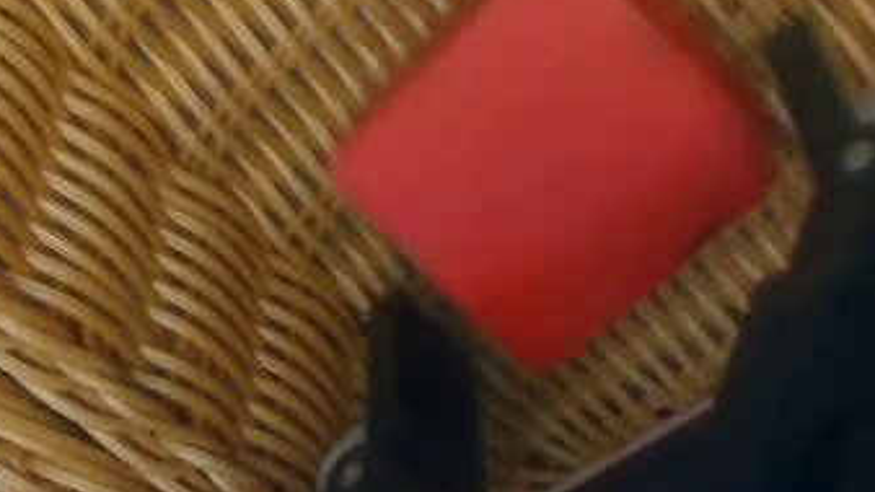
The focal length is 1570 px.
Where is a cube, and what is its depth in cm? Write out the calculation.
Location: (555, 141)
Endpoints: (444, 31), (680, 267)
Size in the image = √((680 - 444)² + (267 - 31)²) = 334 px
Actual size ≈ 5.4 cm
Depth = focal length × actual size / size in the image = 1570 × 5.4 / 334 = 25.4 cm
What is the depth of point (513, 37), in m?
0.237
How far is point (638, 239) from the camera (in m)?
0.254
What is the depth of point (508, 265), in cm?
25.6
